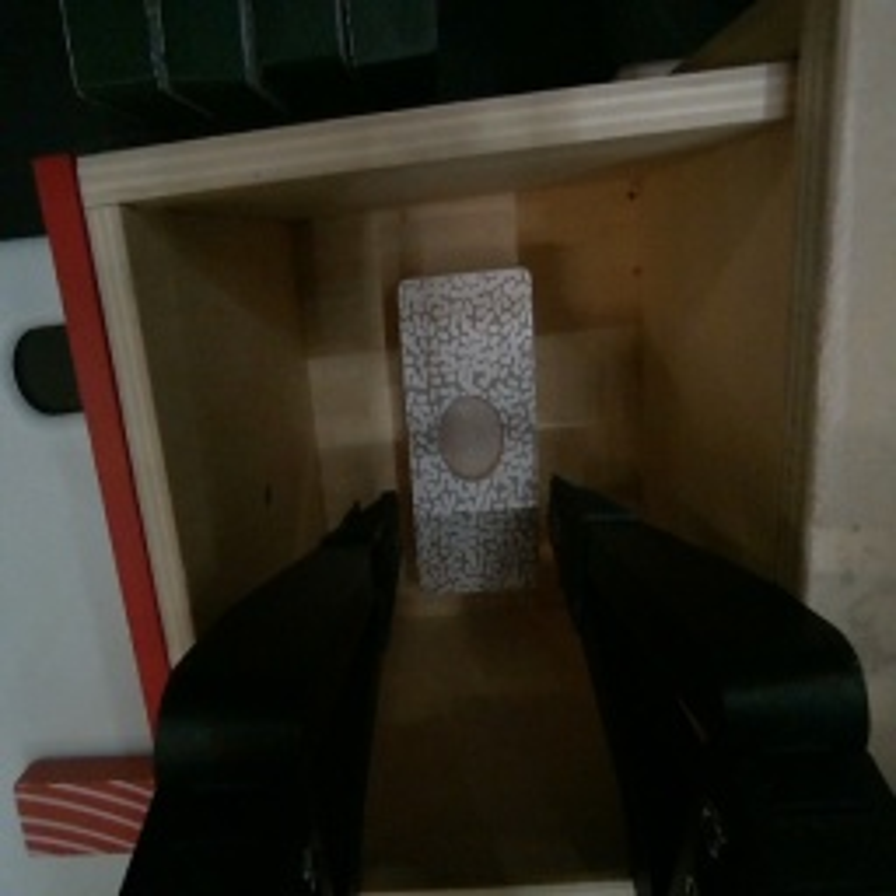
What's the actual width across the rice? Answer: approximately 0.034 meters
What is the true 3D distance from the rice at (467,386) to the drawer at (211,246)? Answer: approximately 0.068 meters
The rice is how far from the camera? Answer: approximately 0.151 meters
